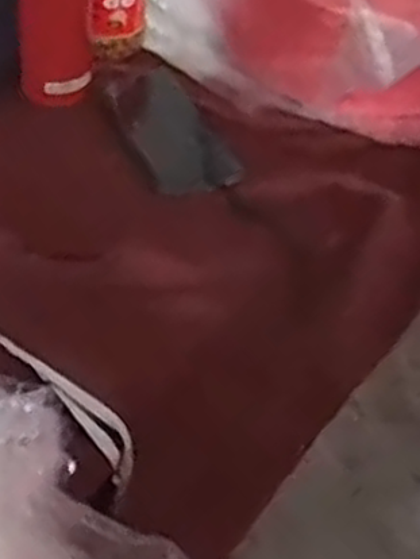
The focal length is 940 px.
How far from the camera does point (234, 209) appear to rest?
0.76m

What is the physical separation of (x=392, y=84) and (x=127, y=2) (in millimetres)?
264

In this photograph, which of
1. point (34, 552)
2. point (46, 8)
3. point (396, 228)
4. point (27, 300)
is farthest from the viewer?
point (396, 228)

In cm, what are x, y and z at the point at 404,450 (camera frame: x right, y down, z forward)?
(30.0, 25.9, 152.2)

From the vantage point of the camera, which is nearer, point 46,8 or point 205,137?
point 46,8

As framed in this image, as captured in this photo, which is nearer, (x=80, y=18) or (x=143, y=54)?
(x=80, y=18)

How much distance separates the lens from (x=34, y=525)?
19.41 inches

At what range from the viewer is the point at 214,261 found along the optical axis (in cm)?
72.9

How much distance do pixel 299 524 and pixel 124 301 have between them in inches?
32.01

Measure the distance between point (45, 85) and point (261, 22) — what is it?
214 millimetres

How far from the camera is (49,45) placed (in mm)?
811

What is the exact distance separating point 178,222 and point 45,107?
0.18 metres

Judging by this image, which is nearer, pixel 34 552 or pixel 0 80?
pixel 34 552

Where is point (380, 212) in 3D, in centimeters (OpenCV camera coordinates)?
(15.3, -6.1, 85.2)

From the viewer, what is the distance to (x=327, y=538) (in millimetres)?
1400

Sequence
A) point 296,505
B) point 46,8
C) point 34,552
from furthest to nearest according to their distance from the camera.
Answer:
point 296,505 > point 46,8 > point 34,552

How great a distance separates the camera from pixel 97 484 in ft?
1.95

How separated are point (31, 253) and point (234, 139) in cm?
26.6

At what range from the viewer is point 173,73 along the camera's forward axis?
93.2 cm

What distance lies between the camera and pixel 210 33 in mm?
959

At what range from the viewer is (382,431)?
1543mm

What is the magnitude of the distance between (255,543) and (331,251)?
623 mm

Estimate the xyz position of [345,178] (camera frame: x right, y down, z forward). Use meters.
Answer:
(0.124, -0.093, 0.865)
